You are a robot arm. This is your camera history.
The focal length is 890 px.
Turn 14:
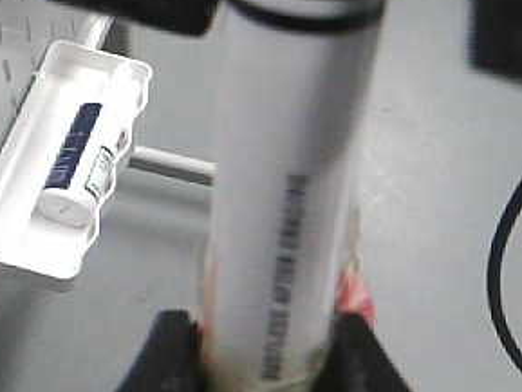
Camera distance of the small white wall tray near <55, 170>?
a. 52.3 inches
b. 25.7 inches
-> b.
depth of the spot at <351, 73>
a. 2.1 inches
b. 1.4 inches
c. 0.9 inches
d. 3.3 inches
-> d.
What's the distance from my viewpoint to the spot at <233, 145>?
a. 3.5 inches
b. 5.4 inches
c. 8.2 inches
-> a.
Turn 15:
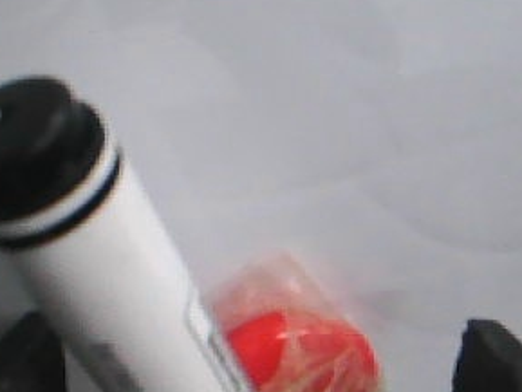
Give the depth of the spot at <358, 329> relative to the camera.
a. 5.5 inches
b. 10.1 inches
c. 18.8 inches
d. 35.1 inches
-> a.
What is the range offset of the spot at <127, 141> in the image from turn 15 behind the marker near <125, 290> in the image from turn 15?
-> 0.9 inches
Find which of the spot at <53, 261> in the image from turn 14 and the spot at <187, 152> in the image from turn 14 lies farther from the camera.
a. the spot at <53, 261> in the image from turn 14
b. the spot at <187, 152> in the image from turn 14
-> b.
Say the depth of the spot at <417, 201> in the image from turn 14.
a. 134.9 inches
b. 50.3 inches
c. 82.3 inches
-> b.
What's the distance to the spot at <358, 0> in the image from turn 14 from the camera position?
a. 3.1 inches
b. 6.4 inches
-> a.
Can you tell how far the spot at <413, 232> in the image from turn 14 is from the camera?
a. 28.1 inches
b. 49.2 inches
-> b.
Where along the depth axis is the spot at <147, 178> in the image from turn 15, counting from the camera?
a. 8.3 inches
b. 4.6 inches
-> b.
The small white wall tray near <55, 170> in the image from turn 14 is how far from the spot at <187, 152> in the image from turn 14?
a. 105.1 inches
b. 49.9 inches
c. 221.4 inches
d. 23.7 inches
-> d.
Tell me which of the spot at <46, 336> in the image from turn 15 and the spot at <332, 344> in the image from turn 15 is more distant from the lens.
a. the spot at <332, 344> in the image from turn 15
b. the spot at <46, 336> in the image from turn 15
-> a.
